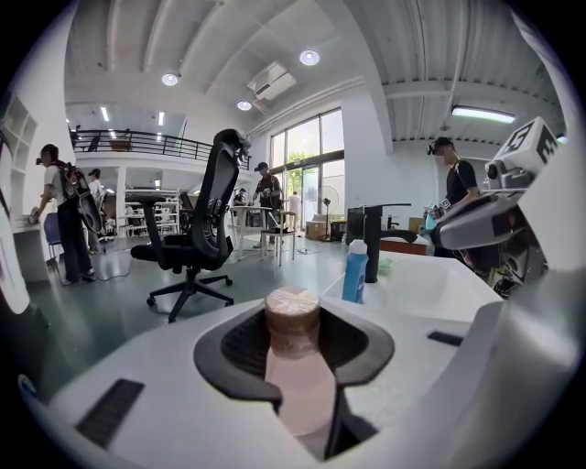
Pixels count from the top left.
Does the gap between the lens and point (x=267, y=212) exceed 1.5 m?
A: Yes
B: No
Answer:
A
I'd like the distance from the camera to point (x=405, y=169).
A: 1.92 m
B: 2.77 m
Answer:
B
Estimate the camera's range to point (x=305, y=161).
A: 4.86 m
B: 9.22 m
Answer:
A
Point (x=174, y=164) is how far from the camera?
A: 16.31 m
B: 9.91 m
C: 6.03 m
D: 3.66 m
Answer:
D
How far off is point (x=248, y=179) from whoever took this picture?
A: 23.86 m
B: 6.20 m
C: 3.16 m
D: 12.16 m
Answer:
B
